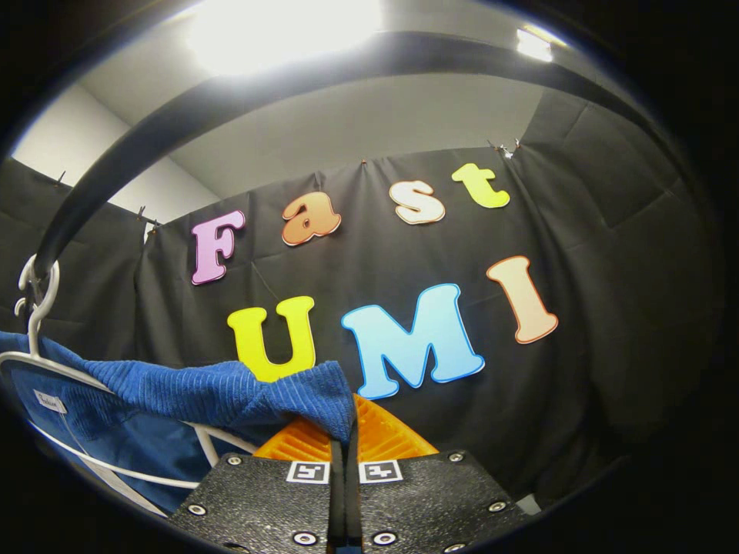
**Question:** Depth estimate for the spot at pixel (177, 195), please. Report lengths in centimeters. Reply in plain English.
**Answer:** The spot at pixel (177, 195) appears at a camera distance of 184.0cm.

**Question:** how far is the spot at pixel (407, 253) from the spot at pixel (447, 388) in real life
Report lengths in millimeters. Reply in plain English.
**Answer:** A straight line from the spot at pixel (447, 388) to the spot at pixel (407, 253) would be 454mm long.

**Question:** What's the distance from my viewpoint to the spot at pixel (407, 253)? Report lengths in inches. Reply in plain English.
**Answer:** The spot at pixel (407, 253) is at a depth of 29.3in.

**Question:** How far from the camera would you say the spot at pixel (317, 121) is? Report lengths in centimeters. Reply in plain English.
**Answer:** From the viewpoint of this photo, the spot at pixel (317, 121) is 173.6cm away.

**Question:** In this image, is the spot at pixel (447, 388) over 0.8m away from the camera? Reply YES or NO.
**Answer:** NO.

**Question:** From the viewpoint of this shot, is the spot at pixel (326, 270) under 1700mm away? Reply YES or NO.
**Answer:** YES.

